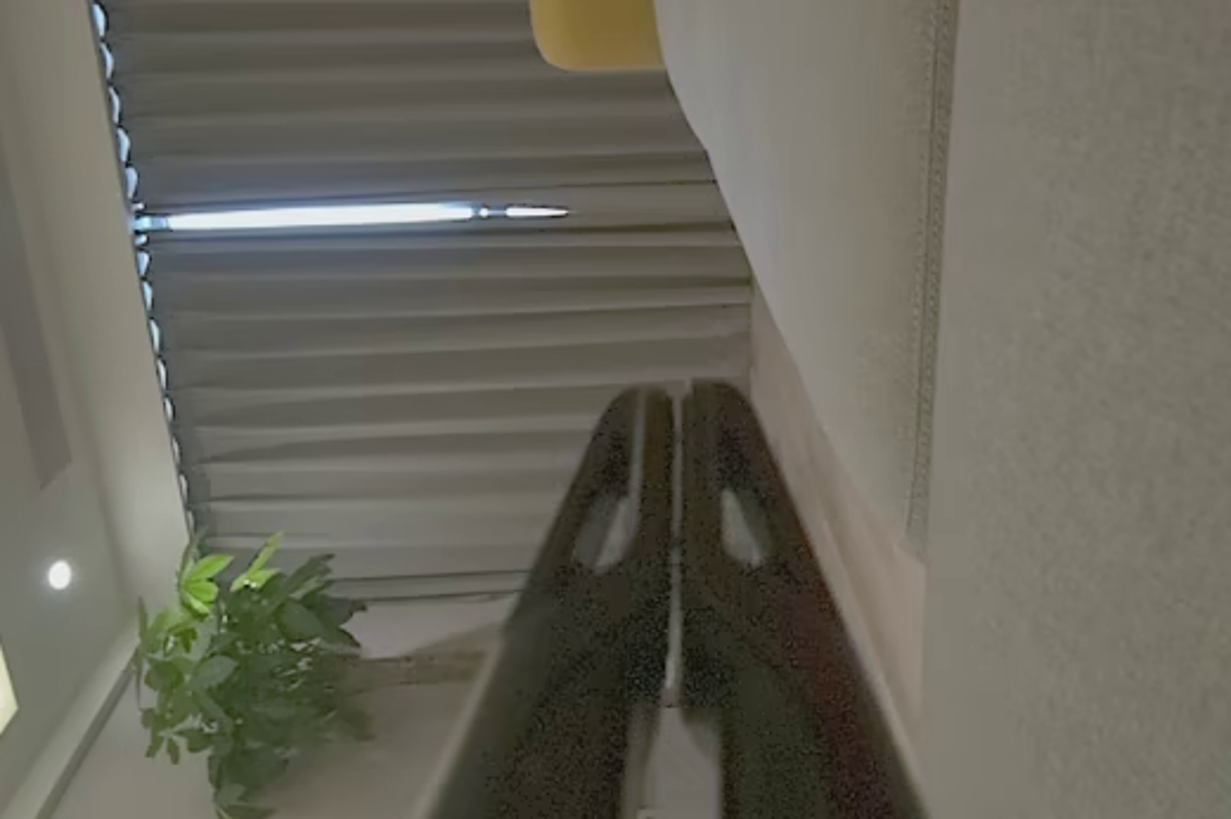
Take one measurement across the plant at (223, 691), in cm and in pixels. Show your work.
Real size ≈ 72.1 cm
Edge pixels: (149, 752), (340, 597)
Size in pixels = sqrt((340 - 149)^2 + (752 - 597)^2) = 246 px
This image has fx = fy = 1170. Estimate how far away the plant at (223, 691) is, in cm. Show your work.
Distance = focal length * real size / size in pixels = 1170 * 72.1 / 246 = 342.9 cm
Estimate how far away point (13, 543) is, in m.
3.57
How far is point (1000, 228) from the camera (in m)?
0.32
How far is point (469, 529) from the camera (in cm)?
424.0
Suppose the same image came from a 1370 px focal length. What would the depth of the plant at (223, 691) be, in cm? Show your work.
Distance = focal length * real size / size in pixels = 1370 * 72.1 / 246 = 401.5 cm
